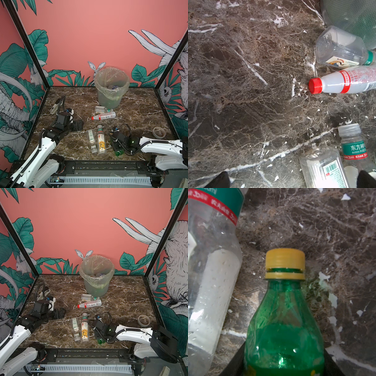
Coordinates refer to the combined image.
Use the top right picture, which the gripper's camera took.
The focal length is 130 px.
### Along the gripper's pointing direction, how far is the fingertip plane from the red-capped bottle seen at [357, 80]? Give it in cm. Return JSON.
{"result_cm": 19.0}

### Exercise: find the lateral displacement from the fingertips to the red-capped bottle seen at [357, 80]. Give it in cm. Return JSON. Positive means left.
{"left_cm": -13.4}

